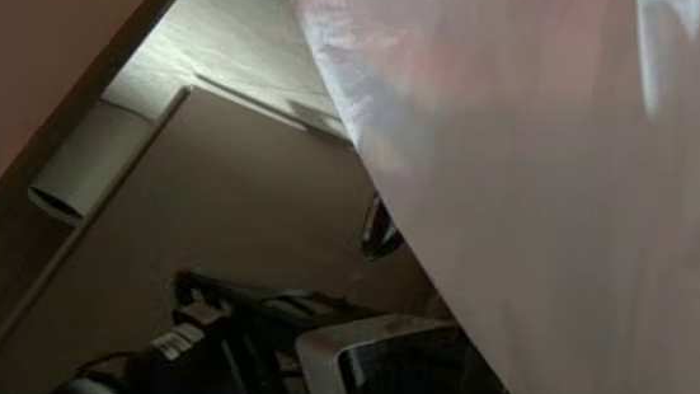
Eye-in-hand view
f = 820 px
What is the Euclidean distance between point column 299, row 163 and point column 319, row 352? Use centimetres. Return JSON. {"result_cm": 87.9}
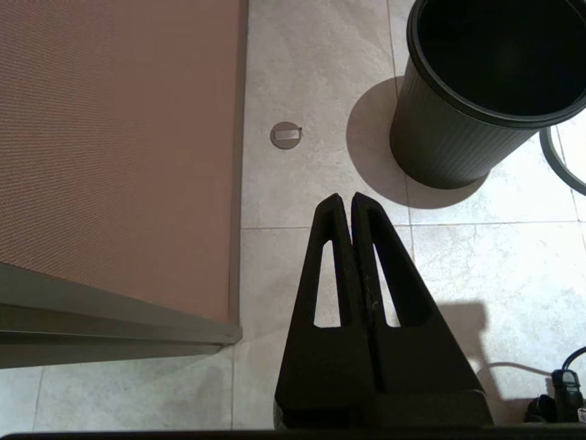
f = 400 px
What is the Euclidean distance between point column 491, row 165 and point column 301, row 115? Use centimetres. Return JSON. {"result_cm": 38.4}
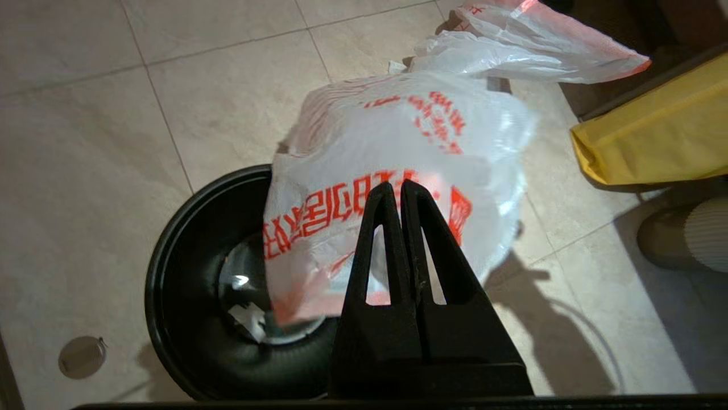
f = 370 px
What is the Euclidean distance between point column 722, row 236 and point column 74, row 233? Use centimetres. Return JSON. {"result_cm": 109.9}
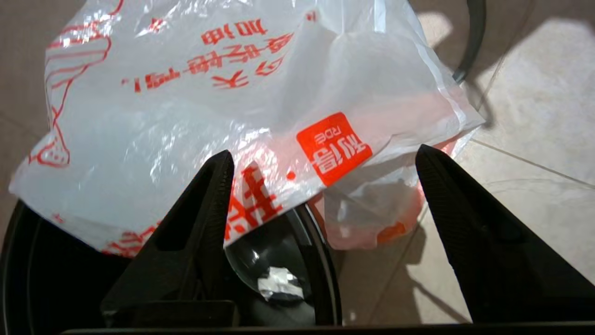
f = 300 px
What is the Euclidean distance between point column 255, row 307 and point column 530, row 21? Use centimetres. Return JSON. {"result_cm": 55.1}
